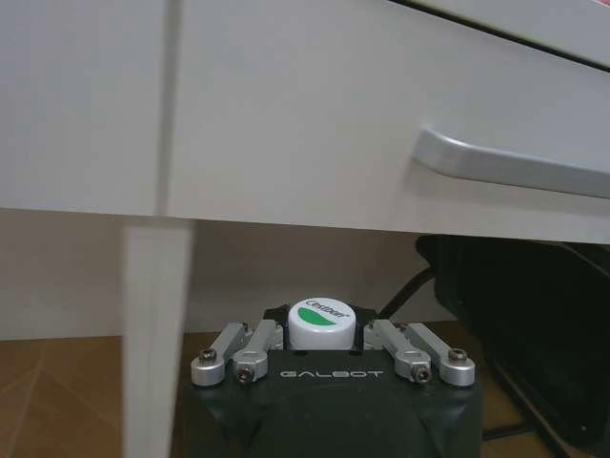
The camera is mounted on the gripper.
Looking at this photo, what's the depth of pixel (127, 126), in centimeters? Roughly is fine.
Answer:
~17cm
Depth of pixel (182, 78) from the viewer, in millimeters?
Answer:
~168mm
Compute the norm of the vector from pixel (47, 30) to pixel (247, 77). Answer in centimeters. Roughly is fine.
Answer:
~8cm
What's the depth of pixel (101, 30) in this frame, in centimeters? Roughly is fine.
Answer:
~15cm
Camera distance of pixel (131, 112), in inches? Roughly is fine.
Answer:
~7in
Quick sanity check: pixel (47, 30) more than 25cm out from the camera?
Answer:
no
